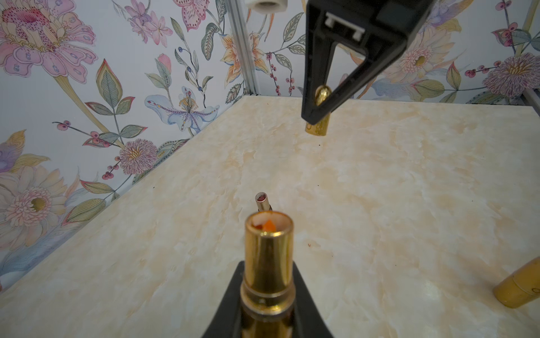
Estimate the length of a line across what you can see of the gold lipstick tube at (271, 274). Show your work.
Real size ≈ 1.6 cm
Opposite edges: (243, 274), (292, 274)
Size in pixels = 292 - 243 = 49 px
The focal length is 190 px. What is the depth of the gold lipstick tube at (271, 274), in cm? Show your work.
Depth = focal length × real size / size in pixels = 190 × 1.6 / 49 = 6.2 cm
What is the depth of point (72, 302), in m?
0.266
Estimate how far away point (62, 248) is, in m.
0.340
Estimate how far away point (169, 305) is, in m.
0.240
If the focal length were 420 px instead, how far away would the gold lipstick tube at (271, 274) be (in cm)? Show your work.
Depth = focal length × real size / size in pixels = 420 × 1.6 / 49 = 13.7 cm
